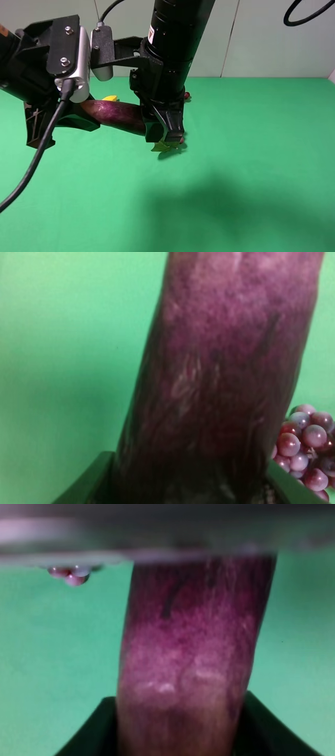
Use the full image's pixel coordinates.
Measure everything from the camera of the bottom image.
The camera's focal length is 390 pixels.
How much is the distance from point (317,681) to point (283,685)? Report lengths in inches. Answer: around 1.0 inches
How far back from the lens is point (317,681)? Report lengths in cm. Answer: around 31.5 centimeters
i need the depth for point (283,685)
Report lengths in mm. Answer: around 318 millimeters
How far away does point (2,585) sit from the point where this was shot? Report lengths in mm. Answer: around 366 millimeters
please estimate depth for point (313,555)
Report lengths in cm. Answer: around 32.5 centimeters
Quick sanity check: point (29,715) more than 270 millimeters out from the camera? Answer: yep
